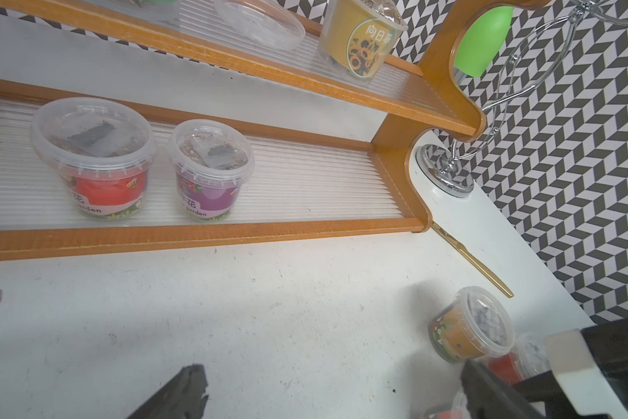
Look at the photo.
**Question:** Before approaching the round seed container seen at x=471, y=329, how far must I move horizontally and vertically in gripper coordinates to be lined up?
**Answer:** right 6.0 inches, then down 5.1 inches

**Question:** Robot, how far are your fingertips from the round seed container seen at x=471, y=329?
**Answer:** 9.5 inches

